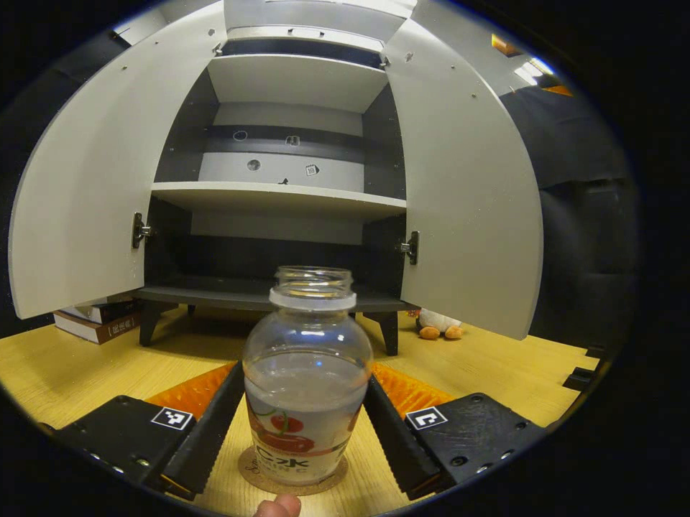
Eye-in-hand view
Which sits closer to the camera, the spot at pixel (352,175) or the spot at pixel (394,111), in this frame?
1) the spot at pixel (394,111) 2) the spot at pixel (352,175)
1

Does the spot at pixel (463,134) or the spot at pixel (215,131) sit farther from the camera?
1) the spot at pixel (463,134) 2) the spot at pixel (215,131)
2

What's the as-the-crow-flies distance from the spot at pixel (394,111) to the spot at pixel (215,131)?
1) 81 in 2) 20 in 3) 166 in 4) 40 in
2

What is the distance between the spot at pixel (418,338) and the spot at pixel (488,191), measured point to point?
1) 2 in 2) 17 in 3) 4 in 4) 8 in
2

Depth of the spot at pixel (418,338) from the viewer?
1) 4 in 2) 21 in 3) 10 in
2

